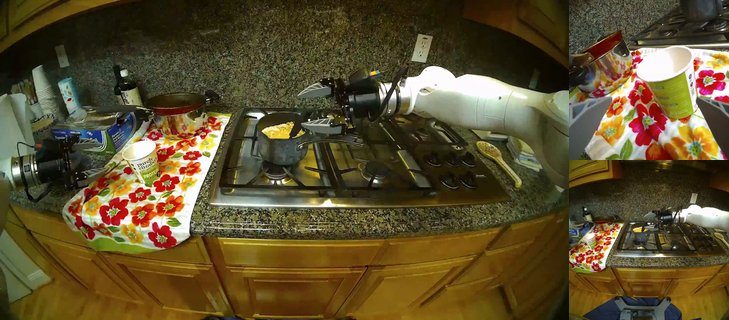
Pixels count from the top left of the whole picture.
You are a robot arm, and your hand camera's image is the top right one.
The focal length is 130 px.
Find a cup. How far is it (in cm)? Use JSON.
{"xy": [670, 78], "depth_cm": 15.6}
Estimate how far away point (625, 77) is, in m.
0.365
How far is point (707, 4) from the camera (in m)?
0.391
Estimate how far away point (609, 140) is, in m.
0.216
